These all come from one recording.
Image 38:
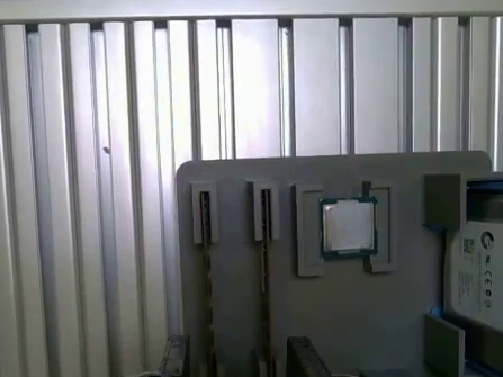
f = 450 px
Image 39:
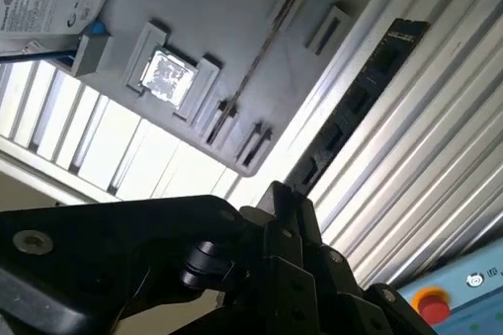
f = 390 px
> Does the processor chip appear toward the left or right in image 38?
right
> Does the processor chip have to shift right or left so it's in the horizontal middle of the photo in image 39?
right
